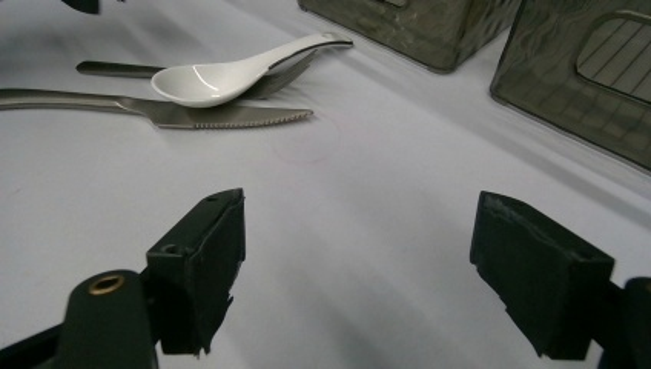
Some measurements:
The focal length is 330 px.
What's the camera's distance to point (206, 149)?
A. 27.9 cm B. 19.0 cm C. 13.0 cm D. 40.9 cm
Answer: B
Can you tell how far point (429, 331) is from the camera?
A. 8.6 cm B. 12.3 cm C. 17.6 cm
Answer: B
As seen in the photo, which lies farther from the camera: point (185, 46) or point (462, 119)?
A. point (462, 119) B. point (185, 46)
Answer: B
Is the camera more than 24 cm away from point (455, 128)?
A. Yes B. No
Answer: B
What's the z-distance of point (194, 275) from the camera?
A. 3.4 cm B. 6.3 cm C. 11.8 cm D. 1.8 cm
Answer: B
